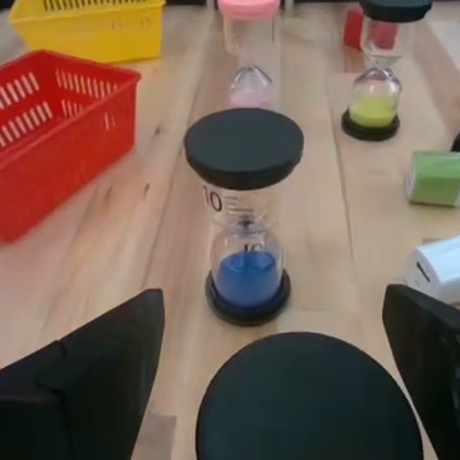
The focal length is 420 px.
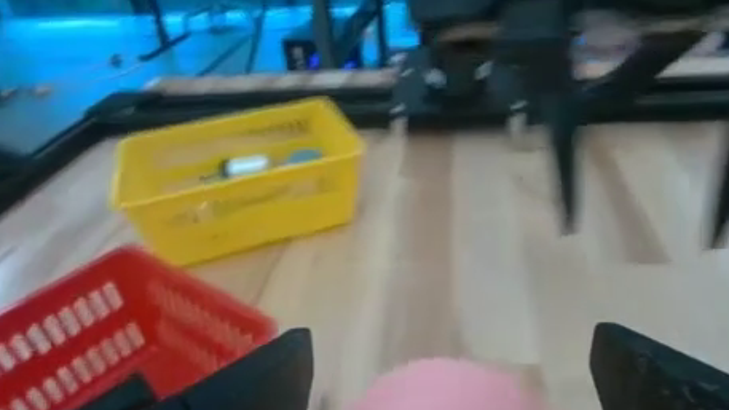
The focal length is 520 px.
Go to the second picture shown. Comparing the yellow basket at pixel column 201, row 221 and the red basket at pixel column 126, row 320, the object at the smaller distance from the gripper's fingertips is the red basket.
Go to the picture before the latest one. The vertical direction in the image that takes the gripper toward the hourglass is up.
